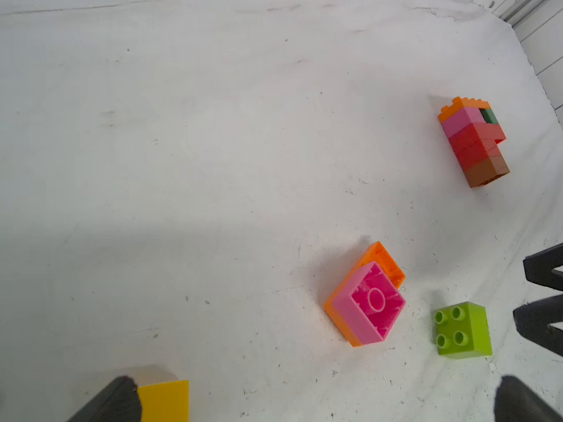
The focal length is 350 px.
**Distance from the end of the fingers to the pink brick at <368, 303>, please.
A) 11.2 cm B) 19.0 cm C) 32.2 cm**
A

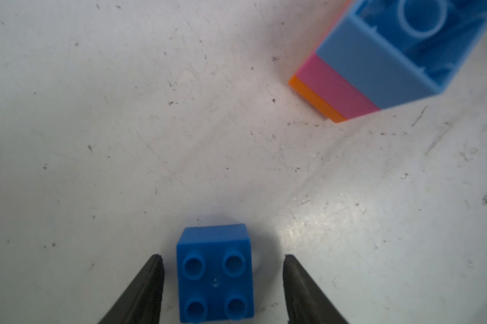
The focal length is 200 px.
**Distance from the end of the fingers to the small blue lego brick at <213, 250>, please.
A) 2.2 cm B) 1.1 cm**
A

